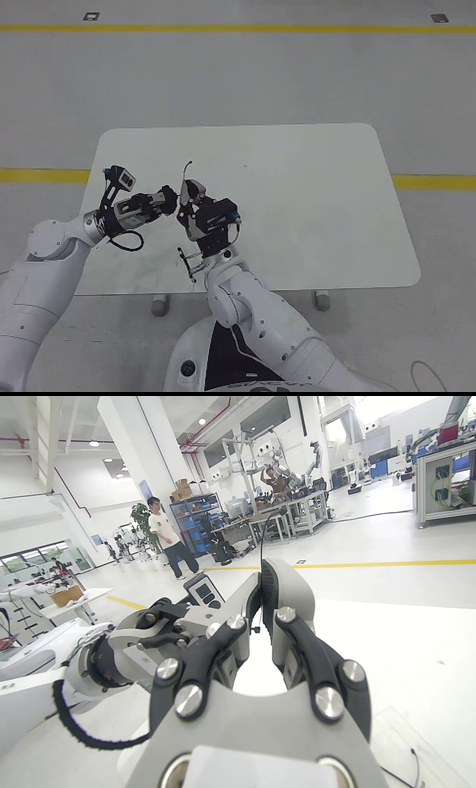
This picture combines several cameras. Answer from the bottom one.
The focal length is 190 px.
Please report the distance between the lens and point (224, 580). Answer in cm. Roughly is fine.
311 cm
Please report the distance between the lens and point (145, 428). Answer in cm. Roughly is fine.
428 cm
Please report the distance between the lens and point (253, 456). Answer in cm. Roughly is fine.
402 cm
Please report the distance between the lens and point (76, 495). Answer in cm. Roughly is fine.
603 cm
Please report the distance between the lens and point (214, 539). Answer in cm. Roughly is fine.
412 cm
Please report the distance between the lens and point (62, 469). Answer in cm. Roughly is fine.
575 cm
